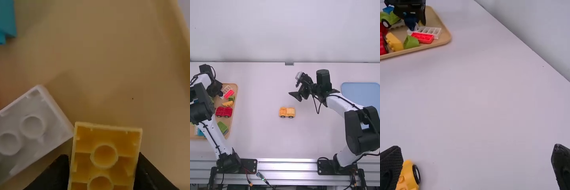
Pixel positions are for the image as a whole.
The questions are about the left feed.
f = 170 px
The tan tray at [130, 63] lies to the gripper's right.
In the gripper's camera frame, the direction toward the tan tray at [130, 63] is up.
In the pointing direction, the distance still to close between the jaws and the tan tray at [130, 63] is 1.0 inches.
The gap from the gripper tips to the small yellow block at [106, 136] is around 0.9 inches.
